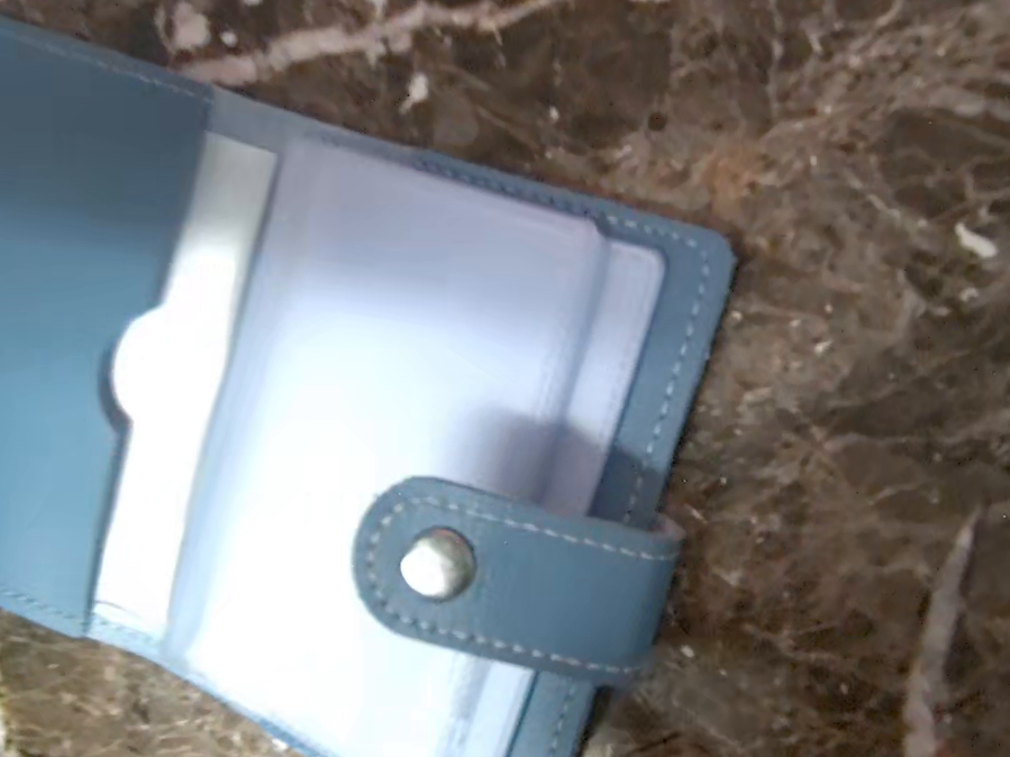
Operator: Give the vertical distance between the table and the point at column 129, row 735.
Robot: Around 0 millimeters.
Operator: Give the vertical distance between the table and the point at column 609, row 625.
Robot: Around 17 millimeters.
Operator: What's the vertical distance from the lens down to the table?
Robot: Around 121 millimeters.
